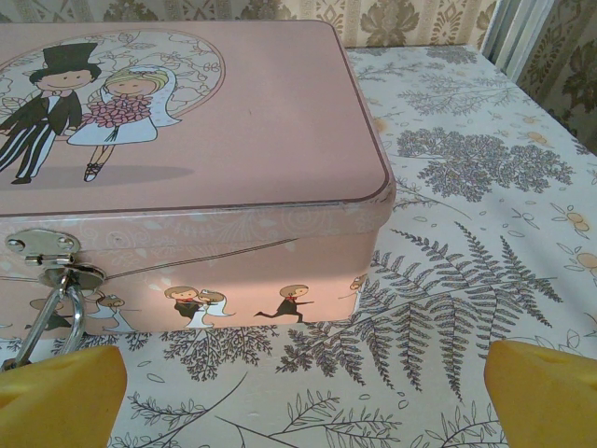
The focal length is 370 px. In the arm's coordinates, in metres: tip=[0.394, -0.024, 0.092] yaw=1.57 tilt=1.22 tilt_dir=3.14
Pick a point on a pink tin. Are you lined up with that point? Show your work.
Pink tin: pixel (203, 162)
Going straight down, the gripper lands at: (303, 443)
Offset right in the image ≈ -0.037 m
Offset up in the image ≈ 0.072 m
Image right, in the arm's axes = (cos(yaw), sin(yaw)) = (cos(1.57), sin(1.57)) = (0.001, 1.000)
Image up, in the arm's axes = (-sin(yaw), cos(yaw)) = (-1.000, 0.001)
Move = offset right × image right + offset up × image up = -0.037 × (0.001, 1.000) + 0.072 × (-1.000, 0.001) = (-0.072, -0.037) m
New position = tip + move = (0.394, -0.024) + (-0.072, -0.037) = (0.322, -0.061) m
Length of the move = √((-0.072)² + (-0.037)²) = 0.081 m
Lined up (within 0.02 m)? 0.081 ≥ 0.02, so no
